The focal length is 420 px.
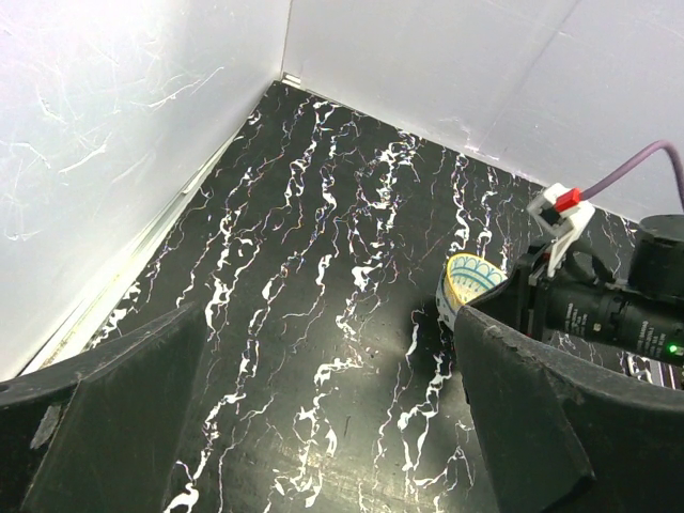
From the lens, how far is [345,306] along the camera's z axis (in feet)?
1.78

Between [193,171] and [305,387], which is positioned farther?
[193,171]

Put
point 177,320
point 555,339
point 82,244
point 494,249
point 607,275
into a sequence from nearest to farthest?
1. point 177,320
2. point 607,275
3. point 82,244
4. point 555,339
5. point 494,249

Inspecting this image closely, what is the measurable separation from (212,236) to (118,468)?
1.593 ft

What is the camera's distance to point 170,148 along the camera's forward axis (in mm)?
537

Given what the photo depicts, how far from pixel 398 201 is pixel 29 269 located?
0.49 m

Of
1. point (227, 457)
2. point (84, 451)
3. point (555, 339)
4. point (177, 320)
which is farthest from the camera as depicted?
point (555, 339)

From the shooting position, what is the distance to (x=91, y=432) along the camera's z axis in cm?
7.7

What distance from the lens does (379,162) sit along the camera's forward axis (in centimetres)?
71.1

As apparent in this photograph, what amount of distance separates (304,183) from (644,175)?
601 millimetres

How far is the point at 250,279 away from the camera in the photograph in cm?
53.2

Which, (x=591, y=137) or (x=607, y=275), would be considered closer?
(x=607, y=275)

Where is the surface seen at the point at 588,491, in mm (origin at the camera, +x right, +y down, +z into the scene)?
(47, 43, 77)

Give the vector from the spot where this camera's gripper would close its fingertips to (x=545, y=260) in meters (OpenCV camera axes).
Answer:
(0.199, -0.018, 0.239)

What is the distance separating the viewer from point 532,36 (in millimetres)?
626

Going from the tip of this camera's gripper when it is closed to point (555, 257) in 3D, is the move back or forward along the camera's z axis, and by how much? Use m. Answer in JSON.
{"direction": "forward", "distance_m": 0.226}

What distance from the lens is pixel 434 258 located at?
2.045 feet

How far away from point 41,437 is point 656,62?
81.2cm

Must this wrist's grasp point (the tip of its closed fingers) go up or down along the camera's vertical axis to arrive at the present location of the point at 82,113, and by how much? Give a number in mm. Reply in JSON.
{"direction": "up", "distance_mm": 149}

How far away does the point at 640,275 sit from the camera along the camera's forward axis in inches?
13.03

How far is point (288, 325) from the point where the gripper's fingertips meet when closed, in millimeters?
368

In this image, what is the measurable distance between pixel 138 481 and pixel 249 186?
54.8 cm

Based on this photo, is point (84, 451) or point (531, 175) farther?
point (531, 175)

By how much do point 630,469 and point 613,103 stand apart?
2.523 feet

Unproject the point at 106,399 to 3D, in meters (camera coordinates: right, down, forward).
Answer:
(-0.046, 0.028, 0.083)

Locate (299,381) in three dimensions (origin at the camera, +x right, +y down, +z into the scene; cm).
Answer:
(-3.9, 13.8, 47.4)

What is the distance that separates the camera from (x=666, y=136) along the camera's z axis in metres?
0.67
